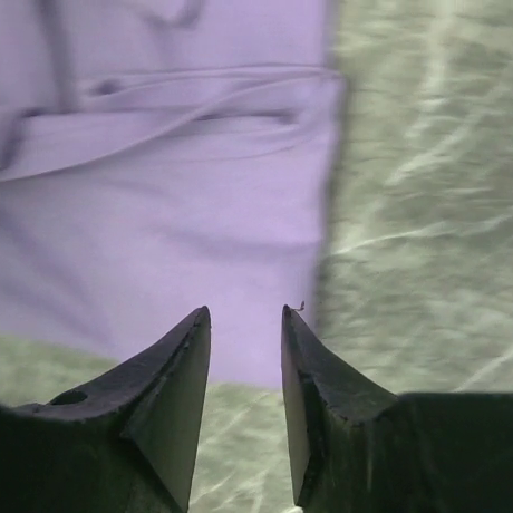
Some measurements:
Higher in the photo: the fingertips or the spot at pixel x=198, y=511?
the fingertips
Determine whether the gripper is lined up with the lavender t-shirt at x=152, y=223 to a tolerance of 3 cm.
no
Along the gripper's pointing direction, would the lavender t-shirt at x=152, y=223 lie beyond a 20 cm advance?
no
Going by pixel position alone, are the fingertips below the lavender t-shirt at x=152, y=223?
yes
